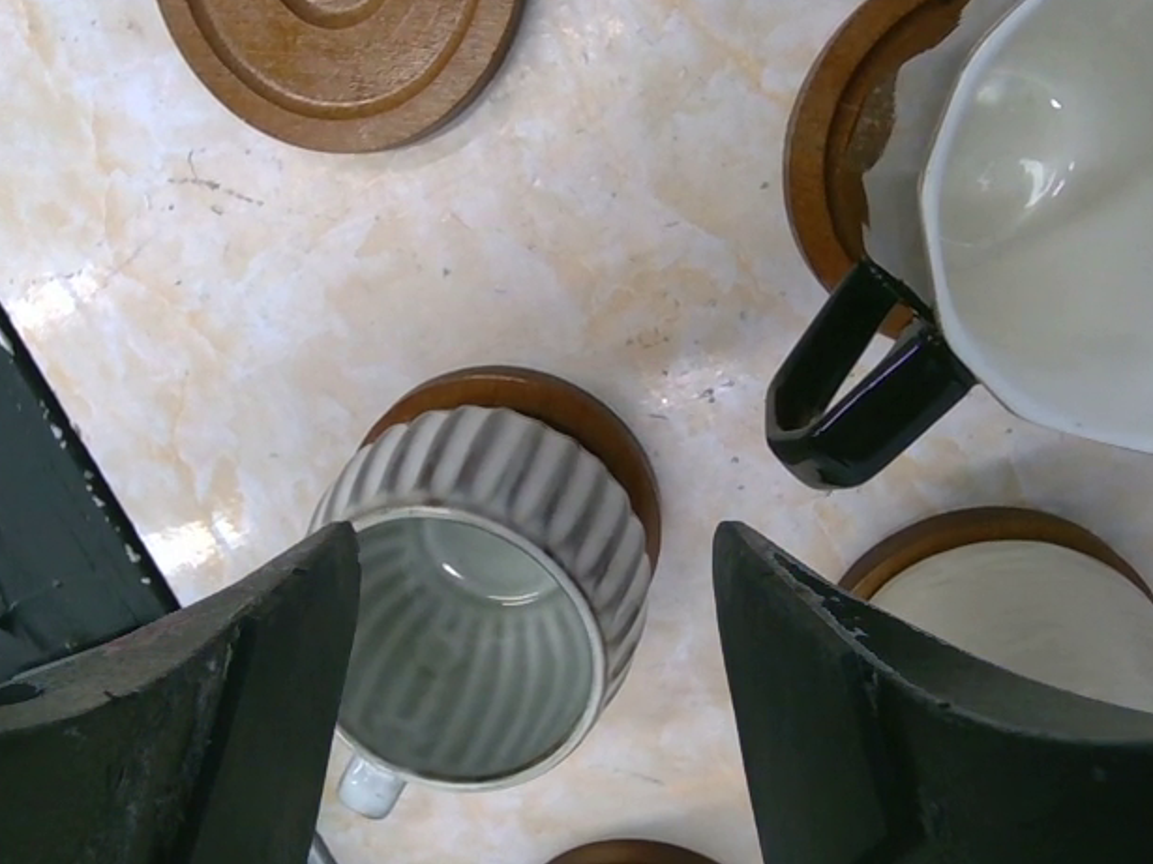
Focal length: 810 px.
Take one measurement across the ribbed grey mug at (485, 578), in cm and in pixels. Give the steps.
Real span ≈ 10.3 cm
Edges: (469, 406), (506, 785)
Span in pixels = √((506 - 469)² + (785 - 406)²) = 381 px
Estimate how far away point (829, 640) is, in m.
0.090
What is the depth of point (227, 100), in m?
0.239
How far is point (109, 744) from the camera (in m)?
0.063
